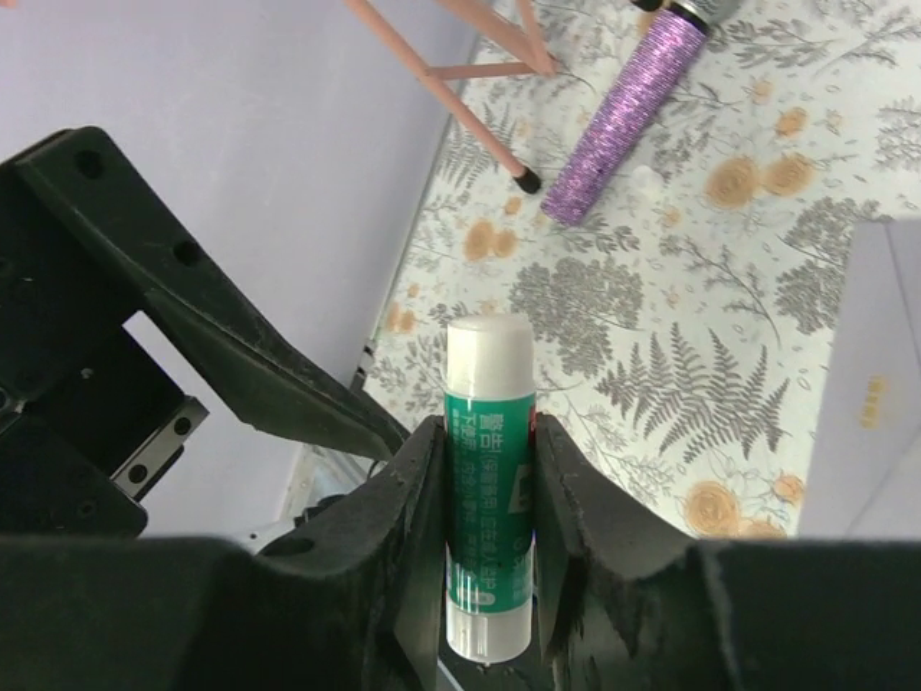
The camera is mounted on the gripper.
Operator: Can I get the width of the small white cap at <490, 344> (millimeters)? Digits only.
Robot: 17
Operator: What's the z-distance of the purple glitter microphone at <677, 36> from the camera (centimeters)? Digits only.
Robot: 46.9
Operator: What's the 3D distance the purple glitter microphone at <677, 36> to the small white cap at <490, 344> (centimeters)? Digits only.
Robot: 44.4
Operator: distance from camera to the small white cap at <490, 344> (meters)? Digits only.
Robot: 0.122
